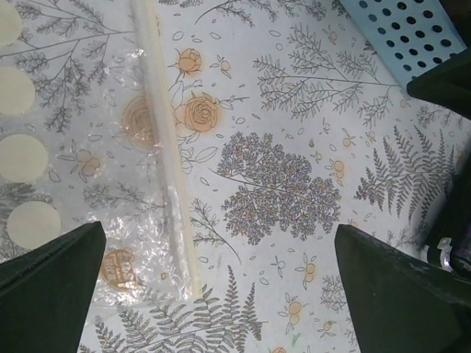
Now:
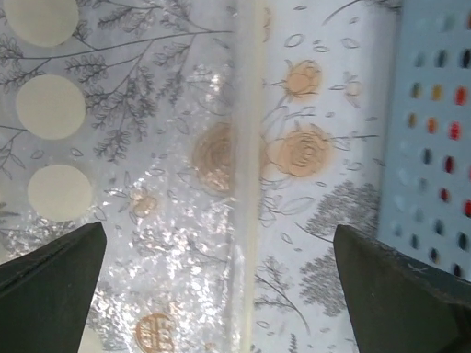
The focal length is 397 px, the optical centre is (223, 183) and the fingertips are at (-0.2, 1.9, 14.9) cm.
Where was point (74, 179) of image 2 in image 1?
[32, 146]
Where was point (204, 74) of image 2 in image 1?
[120, 61]
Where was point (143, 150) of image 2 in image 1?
[82, 121]
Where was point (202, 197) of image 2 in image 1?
[134, 154]
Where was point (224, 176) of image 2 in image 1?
[148, 136]
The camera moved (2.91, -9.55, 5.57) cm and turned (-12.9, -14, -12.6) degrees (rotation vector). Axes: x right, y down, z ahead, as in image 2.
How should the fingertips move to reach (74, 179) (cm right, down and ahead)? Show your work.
Same point in image 1: (32, 146)
Lens distortion: small
Without the rotation = (32, 146) rotated by (12.9, 14, 12.6) degrees = (155, 29)
Parallax in y = 29 − 179 = -150 px
Pixels from centre = 29 − 183 = -154 px
Depth = (focal length × move down − pixels from centre × move ahead) / parallax = (397 × (-9.55) − (-154) × 5.57) / (-150) = (-3791.35 − (-857.78)) / (-150) = -2933.57 / (-150) = 19.6 cm
Right of the camera = (x − centre x) × depth / focal length = (74 − 223) × 19.6 / 397 = -7.4 cm
Down from the camera = (y − centre y) × depth / focal length = (179 − 183) × 19.6 / 397 = -0.2 cm
Offset = (right, down, depth) − fingertips = (-7.4, -0.2, 19.6) − (-0.2, 1.9, 14.9) = (-7.2, -2.1, 4.7) cm
Between the fingers? no
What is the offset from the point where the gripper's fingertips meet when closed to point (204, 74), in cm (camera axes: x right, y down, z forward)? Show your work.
Same point in image 1: (120, 61)
Lens distortion: small
Without the rotation = (120, 61) rotated by (12.9, 14, 12.6) degrees = (255, -52)
Parallax in y = -52 − 74 = -126 px
Pixels from centre = -52 − 183 = -235 px
Depth = (focal length × move down − pixels from centre × move ahead) / parallax = (397 × (-9.55) − (-235) × 5.57) / (-126) = (-3791.35 − (-1308.95)) / (-126) = -2482.4 / (-126) = 19.7 cm
Right of the camera = (x − centre x) × depth / focal length = (204 − 223) × 19.7 / 397 = -0.9 cm
Down from the camera = (y − centre y) × depth / focal length = (74 − 183) × 19.7 / 397 = -5.4 cm
Offset = (right, down, depth) − fingertips = (-0.9, -5.4, 19.7) − (-0.2, 1.9, 14.9) = (-0.7, -7.3, 4.8) cm
Between the fingers? no
